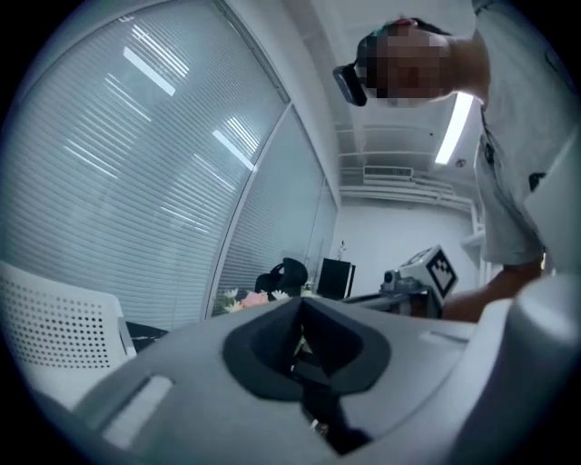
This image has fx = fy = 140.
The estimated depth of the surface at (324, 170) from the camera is 1.8 m.
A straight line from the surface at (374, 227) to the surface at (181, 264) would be 2.9 m long.
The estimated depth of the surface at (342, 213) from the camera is 2.8 m.
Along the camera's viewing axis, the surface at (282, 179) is 1.0 m out.
